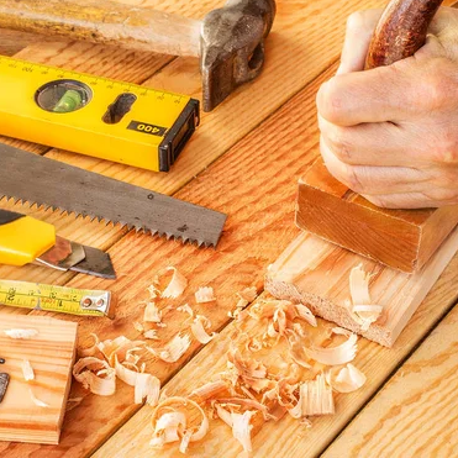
Input: Guess how far the wooden plank near column 388, row 285 is from the lens. Measure in centimetres. Just the number.
Output: 74.6
Input: Pick the nearer of the hammer head near column 235, row 42 and the pile of wood shavings near column 245, row 364.
Output: pile of wood shavings
Input: Determine the distance from the hammer head near column 235, row 42 to the wood shaving near column 362, row 299. Measure in centimetres. Just the number.
Output: 20.4
Input: Tell me how far into the scene the plane wooden handle near column 406, row 20 sits, measured from the camera. Measure in centimetres. Just the number.
Output: 66.6
